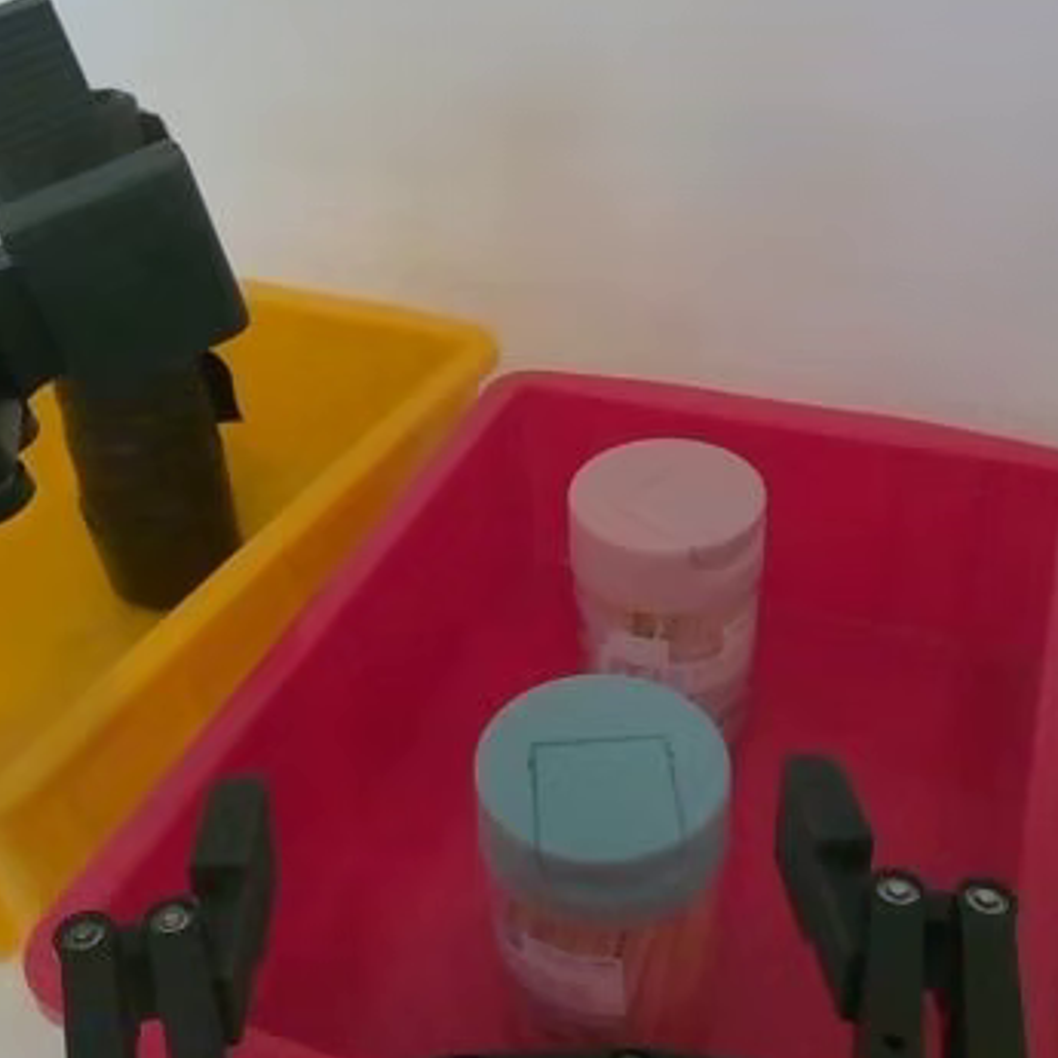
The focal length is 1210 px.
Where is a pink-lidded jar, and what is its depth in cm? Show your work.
Location: (667, 513)
Endpoints: (574, 575), (754, 590)
Size in the image = √((754 − 574)² + (590 − 575)²) = 181 px
True size ≈ 4.5 cm
Depth = focal length × true size ÷ size in the image = 1210 × 4.5 ÷ 181 = 30.1 cm
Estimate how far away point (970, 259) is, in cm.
37.8
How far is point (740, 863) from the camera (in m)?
0.31
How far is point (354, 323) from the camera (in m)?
0.42
